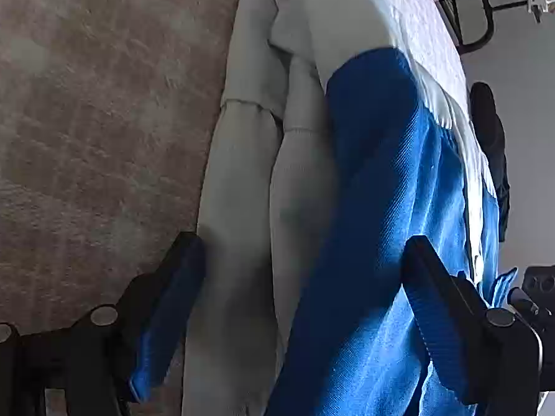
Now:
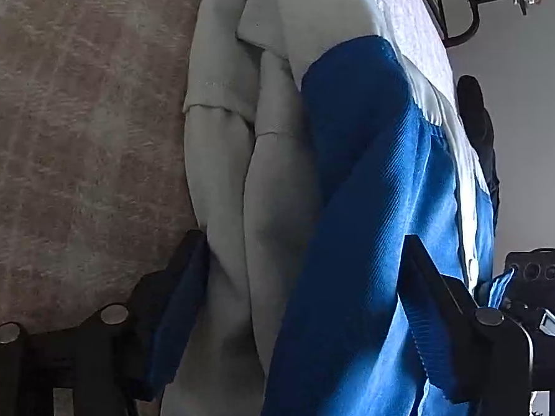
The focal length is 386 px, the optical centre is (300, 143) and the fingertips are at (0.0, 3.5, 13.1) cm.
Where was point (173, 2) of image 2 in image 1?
[212, 9]
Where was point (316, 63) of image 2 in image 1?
[340, 69]
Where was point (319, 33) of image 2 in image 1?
[342, 42]
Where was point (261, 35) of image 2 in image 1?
[291, 42]
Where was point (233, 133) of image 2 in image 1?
[264, 128]
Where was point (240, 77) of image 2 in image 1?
[272, 78]
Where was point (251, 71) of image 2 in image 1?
[281, 73]
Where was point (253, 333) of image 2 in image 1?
[274, 309]
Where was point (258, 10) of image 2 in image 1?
[288, 20]
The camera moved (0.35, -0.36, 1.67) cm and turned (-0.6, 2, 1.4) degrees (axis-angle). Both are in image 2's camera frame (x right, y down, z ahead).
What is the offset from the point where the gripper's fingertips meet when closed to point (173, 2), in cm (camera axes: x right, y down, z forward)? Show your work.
In image 1: (212, 9)
Lens distortion: too large to triangulate
Depth by eye ≈ 12.6 cm
Right of the camera ≈ -4.5 cm
Down from the camera ≈ -5.0 cm
From the fingertips = (right, down, depth) - fingertips = (-4.5, -5.0, 12.6) - (0.0, 3.5, 13.1) = (-4.5, -8.5, -0.5) cm
Would closing now pinch that exact spot? no
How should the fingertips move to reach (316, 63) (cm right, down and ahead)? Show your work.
In image 1: (340, 69)
Lens distortion: small
Without the rotation = (340, 69) rotated by (0.6, -2, -1.4) degrees = (325, 64)
Disparity in x = 325 - 316 = 9 px, too small to triangulate
Depth by eye ≈ 11.3 cm
Right of the camera = (x - centre x) × depth / focal length = (316 - 300) × 11.3 / 386 = 0.5 cm
Down from the camera = (y - centre y) × depth / focal length = (63 - 143) × 11.3 / 386 = -2.3 cm
From the fingertips = (right, down, depth) - fingertips = (0.5, -2.3, 11.3) - (0.0, 3.5, 13.1) = (0.5, -5.8, -1.8) cm
Would closing now pinch that exact spot? no
